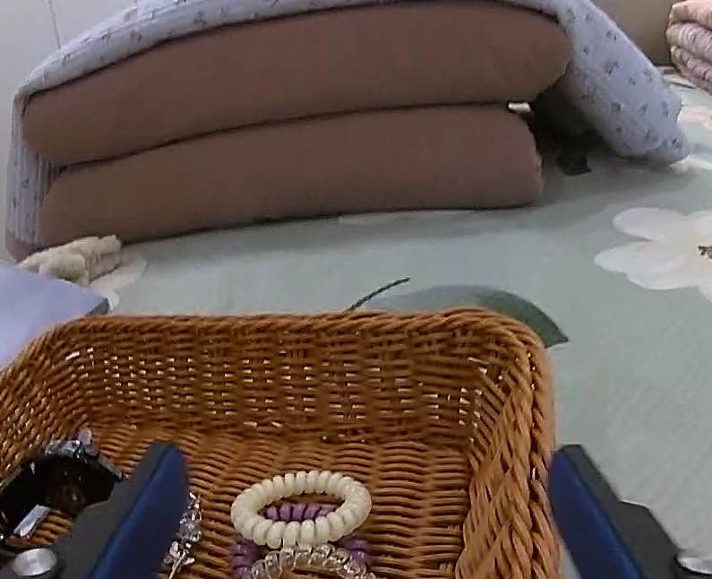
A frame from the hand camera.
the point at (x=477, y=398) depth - 23.9 centimetres
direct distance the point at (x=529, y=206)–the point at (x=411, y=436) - 34.3 centimetres
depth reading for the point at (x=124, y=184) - 58.5 centimetres
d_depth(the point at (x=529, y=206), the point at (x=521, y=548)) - 38.9 centimetres
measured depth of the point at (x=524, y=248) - 44.3 centimetres
